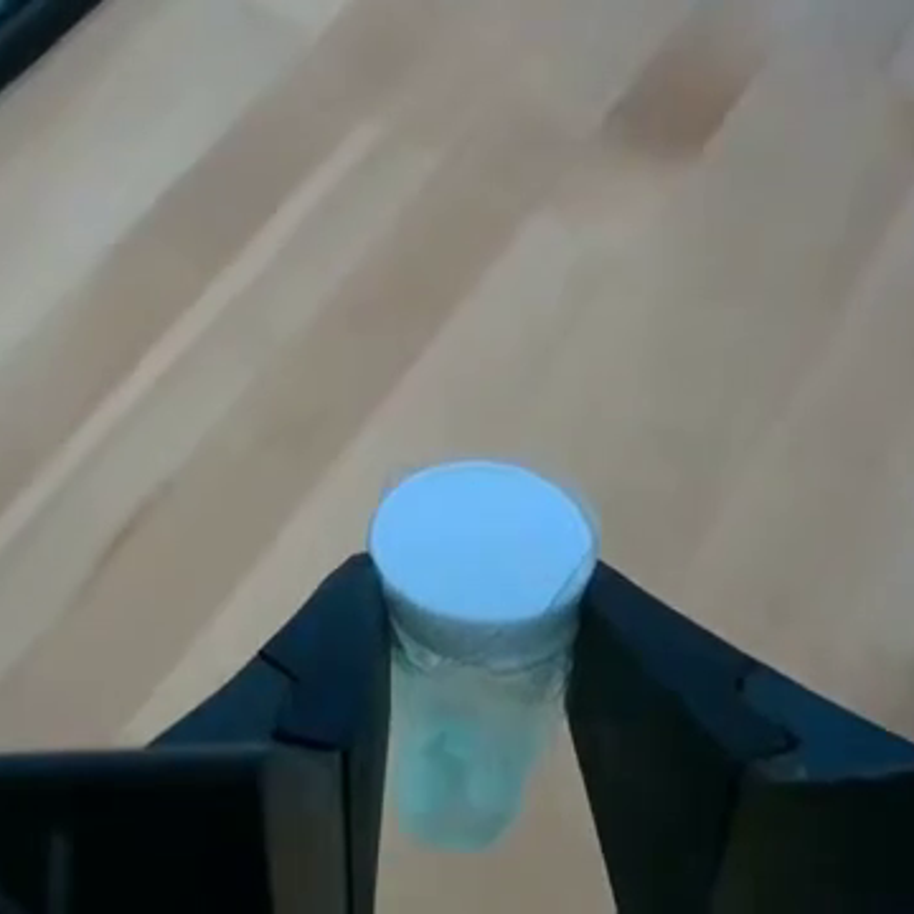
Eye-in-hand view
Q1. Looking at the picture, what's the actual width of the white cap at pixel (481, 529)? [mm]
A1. 26mm, roughly.

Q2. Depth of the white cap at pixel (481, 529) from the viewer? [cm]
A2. 9.8cm or so.

